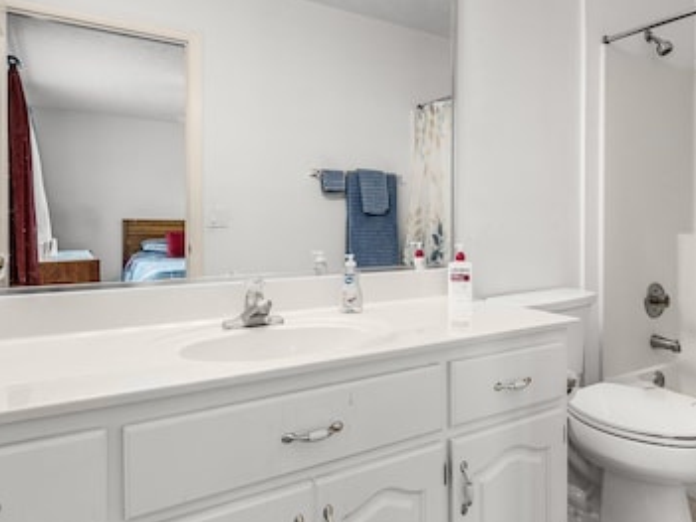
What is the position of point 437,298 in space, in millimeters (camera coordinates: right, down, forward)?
(312, 124, 1740)

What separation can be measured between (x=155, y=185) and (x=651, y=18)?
2267 mm

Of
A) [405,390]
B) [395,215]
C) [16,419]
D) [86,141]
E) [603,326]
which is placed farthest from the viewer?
[603,326]

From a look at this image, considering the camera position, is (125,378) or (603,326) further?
(603,326)

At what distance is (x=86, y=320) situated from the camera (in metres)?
1.33

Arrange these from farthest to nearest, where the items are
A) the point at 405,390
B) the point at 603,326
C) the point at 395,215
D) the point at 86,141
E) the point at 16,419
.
the point at 603,326
the point at 395,215
the point at 86,141
the point at 405,390
the point at 16,419

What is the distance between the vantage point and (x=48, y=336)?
1300mm

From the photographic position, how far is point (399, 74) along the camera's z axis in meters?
1.68

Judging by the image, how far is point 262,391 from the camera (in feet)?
3.24

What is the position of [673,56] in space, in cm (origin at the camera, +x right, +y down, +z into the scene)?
(160, -100, 230)

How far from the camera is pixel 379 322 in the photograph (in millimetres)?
1421

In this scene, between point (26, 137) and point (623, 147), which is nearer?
point (26, 137)

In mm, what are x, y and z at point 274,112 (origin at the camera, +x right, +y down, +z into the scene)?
(-196, -428, 1514)

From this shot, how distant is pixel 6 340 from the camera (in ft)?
4.16

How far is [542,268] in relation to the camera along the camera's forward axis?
199cm

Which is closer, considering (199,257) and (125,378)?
(125,378)

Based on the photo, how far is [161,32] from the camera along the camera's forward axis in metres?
1.38

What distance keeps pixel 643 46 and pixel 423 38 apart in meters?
1.23

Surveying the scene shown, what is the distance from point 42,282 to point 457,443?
1.01 m

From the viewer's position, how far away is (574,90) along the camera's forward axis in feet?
6.68

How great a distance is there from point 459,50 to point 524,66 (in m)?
0.33

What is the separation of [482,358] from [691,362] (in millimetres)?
1644

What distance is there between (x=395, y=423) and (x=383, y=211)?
743 mm
